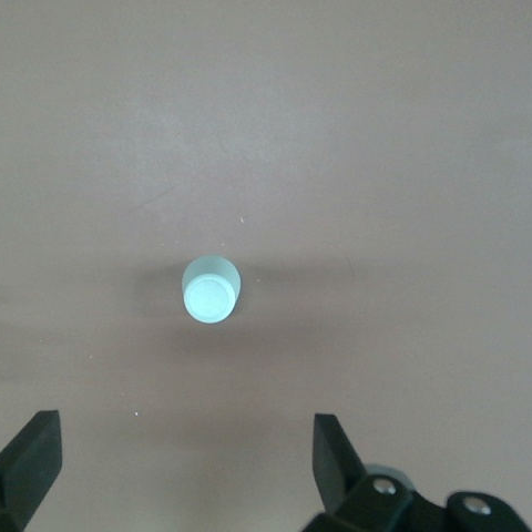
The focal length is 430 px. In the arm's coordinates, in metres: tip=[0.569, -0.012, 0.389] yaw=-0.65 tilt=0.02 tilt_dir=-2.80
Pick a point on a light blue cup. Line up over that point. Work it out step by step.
Light blue cup: pixel (211, 277)
Going straight down, the gripper lands at: (210, 284)
Gap right in the image ≈ 0.000 m
Gap up in the image ≈ 0.008 m
Image right, in the arm's axes = (cos(yaw), sin(yaw)) = (cos(-0.65), sin(-0.65)) = (0.796, -0.605)
Image up, in the arm's axes = (-sin(yaw), cos(yaw)) = (0.605, 0.796)
Move = gap right × image right + gap up × image up = 0.000 × (0.796, -0.605) + 0.008 × (0.605, 0.796) = (0.005, 0.006) m
Target = tip + move = (0.569, -0.012) + (0.005, 0.006) = (0.574, -0.006) m
Distance to move = √(0.005² + 0.006²) = 0.008 m
Already lined up (within 0.02 m)? 0.008 < 0.02, so yes
